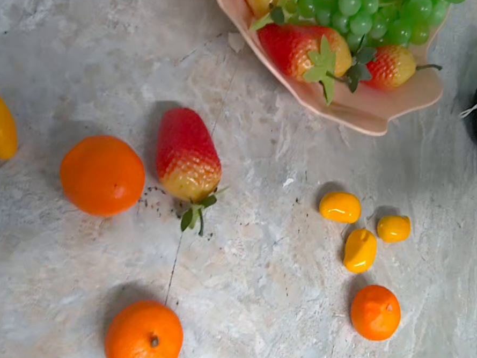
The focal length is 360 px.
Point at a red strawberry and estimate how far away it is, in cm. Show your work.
Location: (188, 167)
Edges: (167, 111), (203, 208)
Apparent span = sqrt((203 - 167)^2 + (208 - 111)^2) = 103 px
True span ≈ 6.3 cm
Distance = focal length * true span / apparent span = 360 * 6.3 / 103 = 22.0 cm
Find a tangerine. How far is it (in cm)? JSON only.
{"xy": [102, 167], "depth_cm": 19.5}
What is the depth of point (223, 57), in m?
0.276
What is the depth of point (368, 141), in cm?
35.2
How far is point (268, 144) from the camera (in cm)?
28.9
